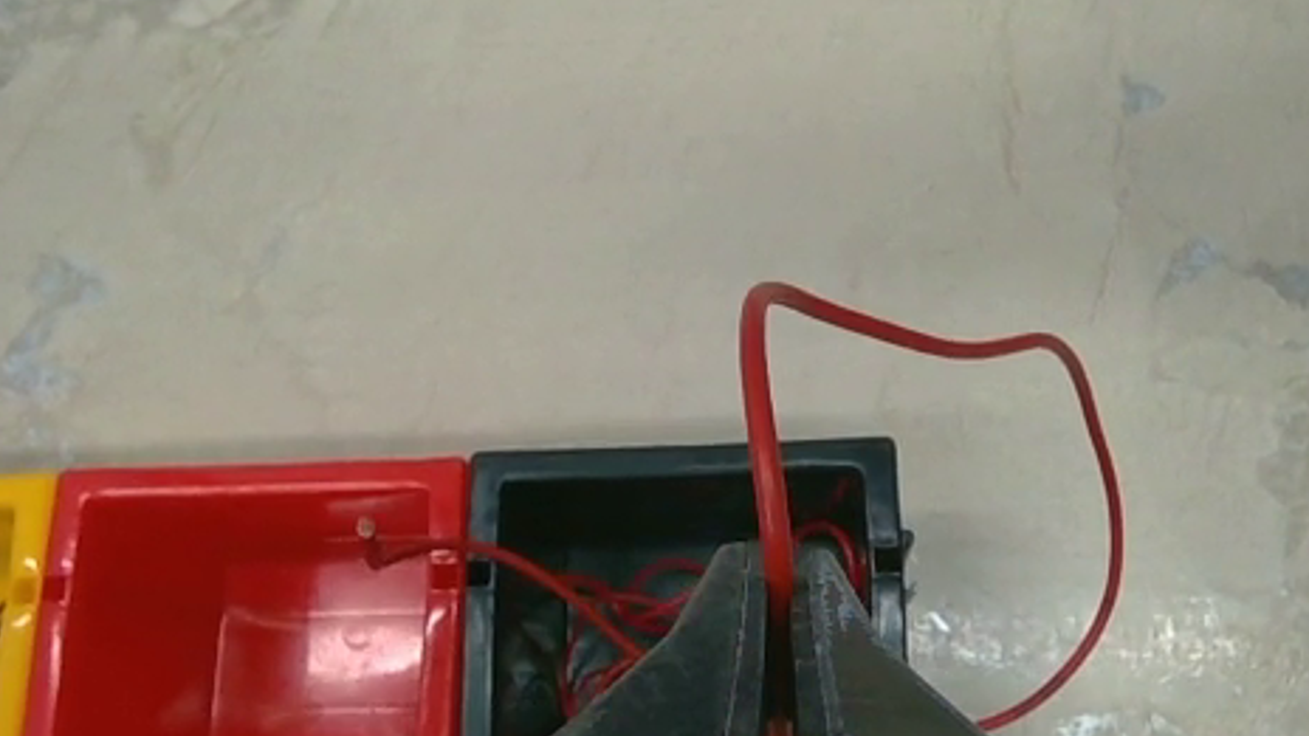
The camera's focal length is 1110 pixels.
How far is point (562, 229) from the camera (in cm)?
41.7
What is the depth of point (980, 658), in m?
0.369
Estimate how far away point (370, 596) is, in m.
0.381
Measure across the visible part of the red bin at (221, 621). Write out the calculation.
Real size ≈ 12.1 cm
Opposite edges: (36, 620), (462, 607)
Size in pixels = √((462 − 36)² + (620 − 607)²) = 426 px
